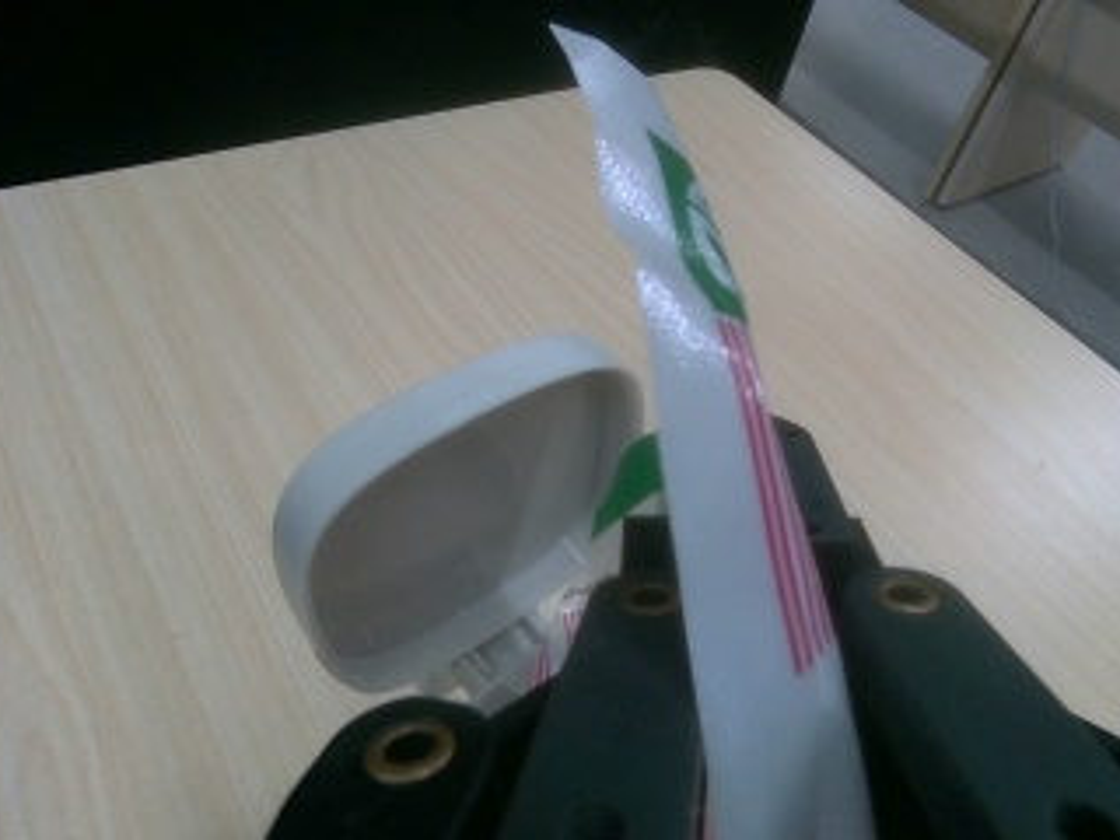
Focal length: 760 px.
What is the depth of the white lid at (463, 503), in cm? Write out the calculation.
Real span ≈ 7.0 cm
Edges: (294, 608), (634, 399)
Apparent span = √((634 - 294)² + (608 - 399)²) = 399 px
Distance from the camera = focal length · real span / apparent span = 760 · 7.0 / 399 = 13.3 cm
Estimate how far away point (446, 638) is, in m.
0.165
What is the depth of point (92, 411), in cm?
31.1
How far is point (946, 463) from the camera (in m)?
0.383
